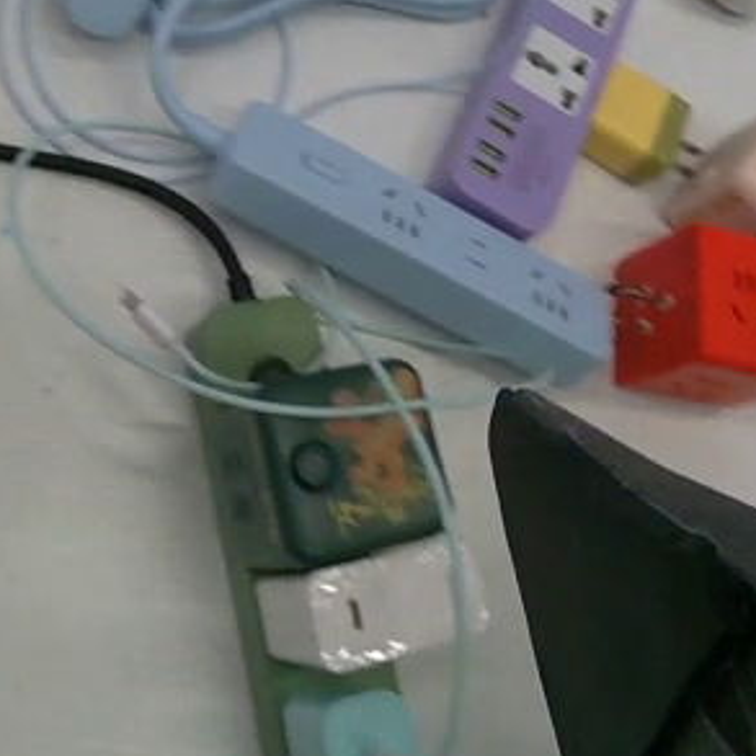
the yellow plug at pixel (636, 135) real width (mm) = 43
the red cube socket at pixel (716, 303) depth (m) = 0.391
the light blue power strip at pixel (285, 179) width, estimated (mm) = 46
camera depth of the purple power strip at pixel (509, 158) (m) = 0.421
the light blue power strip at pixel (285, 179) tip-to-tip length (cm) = 17.1
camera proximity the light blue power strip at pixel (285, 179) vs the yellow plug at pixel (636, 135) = light blue power strip
